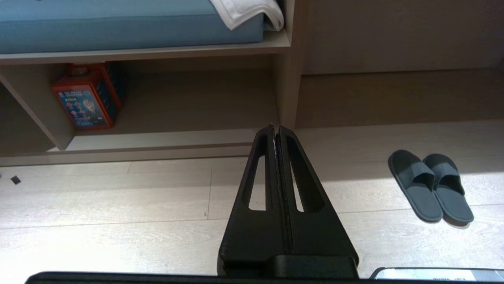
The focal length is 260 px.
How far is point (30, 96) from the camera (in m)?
0.773
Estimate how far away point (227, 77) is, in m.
1.196
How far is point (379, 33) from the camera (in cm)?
117.9
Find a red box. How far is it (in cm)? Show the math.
Position in the image: (81, 91)
Edge pixels: (74, 76), (99, 128)
Size in the image = √((99 − 74)² + (128 − 76)²) = 58 px
Real size ≈ 19.9 cm
Distance from the camera = focal length × real size ÷ size in the image = 260 × 19.9 ÷ 58 = 89.2 cm
